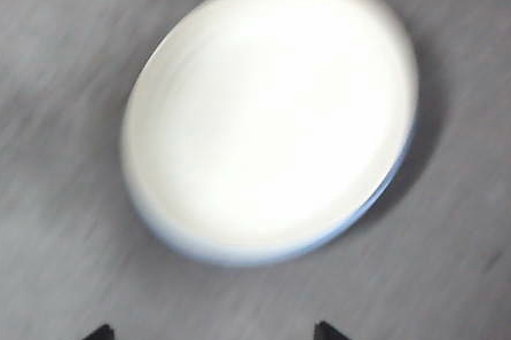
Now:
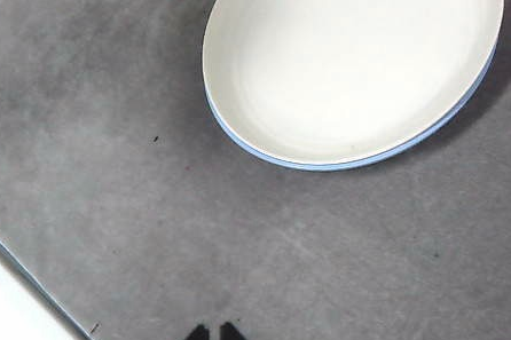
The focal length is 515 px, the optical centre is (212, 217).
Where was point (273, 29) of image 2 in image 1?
[199, 110]
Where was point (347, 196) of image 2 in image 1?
[290, 279]
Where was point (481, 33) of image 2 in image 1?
[400, 106]
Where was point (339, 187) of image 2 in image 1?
[281, 269]
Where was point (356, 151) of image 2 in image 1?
[293, 234]
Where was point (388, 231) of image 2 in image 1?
[335, 314]
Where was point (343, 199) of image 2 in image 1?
[286, 283]
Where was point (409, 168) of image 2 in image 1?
[348, 246]
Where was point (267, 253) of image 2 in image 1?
out of view
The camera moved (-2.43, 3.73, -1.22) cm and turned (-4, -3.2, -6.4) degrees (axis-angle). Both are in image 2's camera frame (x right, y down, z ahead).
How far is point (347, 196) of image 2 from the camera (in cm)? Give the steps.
Match in image 1: (290, 279)
Lens distortion: small
Without the rotation = (290, 279) rotated by (4, 3.2, 6.4) degrees = (314, 253)
Parallax in y = 253 − 196 = 57 px
Pixels from centre = 253 − 217 = 36 px
Depth = (focal length × move down − pixels from centre × move ahead) / parallax = (515 × 3.73 − 36 × (-1.22)) / 57 = (1920.95 − (-43.92)) / 57 = 1964.87 / 57 = 34.5 cm
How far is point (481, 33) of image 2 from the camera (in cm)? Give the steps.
Match in image 1: (400, 106)
Lens distortion: small
Without the rotation = (400, 106) rotated by (4, 3.2, 6.4) degrees = (451, 89)
Parallax in y = 89 − 33 = 56 px
Pixels from centre = 89 − 217 = -128 px
Depth = (focal length × move down − pixels from centre × move ahead) / parallax = (515 × 3.73 − (-128) × (-1.22)) / 56 = (1920.95 − 156.16) / 56 = 1764.79 / 56 = 31.5 cm
